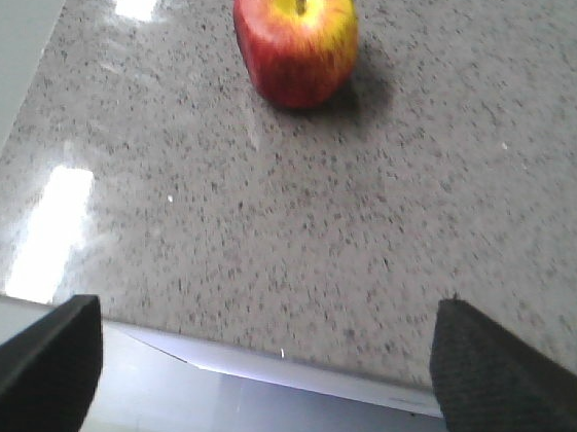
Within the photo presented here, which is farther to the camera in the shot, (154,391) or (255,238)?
(154,391)

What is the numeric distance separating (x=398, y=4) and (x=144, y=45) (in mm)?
172

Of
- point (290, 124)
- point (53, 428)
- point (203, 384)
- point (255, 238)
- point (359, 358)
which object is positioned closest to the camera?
point (53, 428)

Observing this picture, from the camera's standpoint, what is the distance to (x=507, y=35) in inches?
13.36

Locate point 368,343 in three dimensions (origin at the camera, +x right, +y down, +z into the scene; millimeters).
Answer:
(41, 65, 265)

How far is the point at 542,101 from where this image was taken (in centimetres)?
32.1

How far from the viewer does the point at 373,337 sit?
26.6 cm

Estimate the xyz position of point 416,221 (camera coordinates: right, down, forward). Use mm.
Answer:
(72, 3, 289)

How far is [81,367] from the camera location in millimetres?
103

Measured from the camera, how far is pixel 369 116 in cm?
31.3

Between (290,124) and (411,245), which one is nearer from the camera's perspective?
(411,245)

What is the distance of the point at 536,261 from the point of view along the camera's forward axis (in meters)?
0.285

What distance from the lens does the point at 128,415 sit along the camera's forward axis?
991 mm

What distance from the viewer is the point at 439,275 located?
10.97 inches

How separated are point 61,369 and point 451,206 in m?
0.243

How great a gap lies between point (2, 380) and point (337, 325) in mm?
204

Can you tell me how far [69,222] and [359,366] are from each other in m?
0.176

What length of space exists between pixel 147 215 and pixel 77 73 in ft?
0.358

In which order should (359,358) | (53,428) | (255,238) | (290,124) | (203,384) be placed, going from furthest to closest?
1. (203,384)
2. (290,124)
3. (255,238)
4. (359,358)
5. (53,428)

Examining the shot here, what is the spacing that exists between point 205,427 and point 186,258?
810 millimetres

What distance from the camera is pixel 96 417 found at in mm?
1001

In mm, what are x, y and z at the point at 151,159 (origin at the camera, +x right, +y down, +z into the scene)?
(-81, -33, 298)

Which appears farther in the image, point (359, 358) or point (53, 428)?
point (359, 358)
